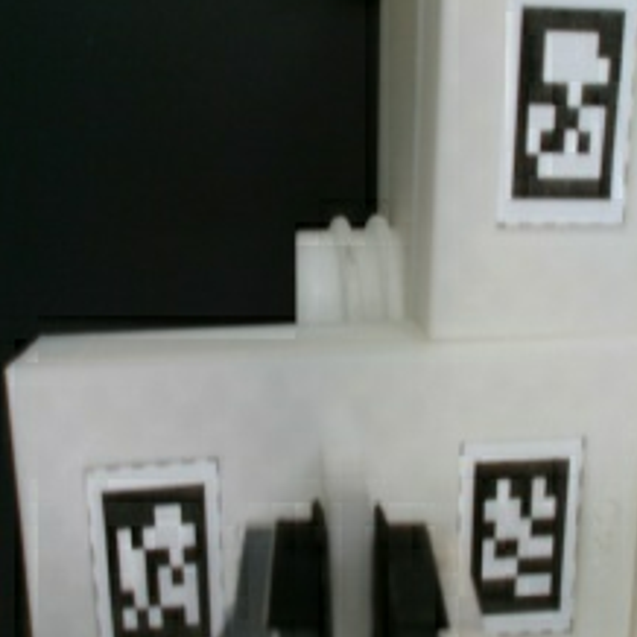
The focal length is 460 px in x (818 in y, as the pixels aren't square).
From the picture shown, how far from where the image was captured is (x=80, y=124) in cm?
13.7

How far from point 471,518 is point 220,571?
0.196 feet

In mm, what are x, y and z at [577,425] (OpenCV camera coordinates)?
(59, 14, 106)

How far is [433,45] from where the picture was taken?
8.5 centimetres

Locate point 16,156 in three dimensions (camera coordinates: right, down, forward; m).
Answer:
(-0.089, -0.027, 0.137)

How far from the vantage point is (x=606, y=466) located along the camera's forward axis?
10.8cm

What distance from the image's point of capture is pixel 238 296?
0.15 m

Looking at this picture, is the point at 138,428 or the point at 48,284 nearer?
the point at 138,428

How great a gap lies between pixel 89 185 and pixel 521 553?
13.2cm

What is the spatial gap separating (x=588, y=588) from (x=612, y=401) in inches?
1.08

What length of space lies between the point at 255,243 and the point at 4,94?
0.249ft

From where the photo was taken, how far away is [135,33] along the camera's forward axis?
0.13 m

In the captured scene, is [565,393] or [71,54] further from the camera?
[71,54]

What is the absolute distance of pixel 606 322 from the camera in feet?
0.30

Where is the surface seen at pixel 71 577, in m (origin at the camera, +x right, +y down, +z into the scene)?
(-0.057, 0.034, 0.109)

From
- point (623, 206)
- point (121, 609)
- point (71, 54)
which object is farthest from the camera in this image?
point (71, 54)

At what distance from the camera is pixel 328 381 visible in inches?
4.10

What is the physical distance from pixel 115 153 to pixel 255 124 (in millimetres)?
42

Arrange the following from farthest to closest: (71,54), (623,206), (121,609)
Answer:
(71,54), (121,609), (623,206)

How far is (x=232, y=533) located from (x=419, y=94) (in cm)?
6.9

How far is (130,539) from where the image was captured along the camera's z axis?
0.11 m

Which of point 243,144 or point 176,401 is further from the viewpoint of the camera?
point 243,144

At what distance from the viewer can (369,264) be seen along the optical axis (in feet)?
0.35
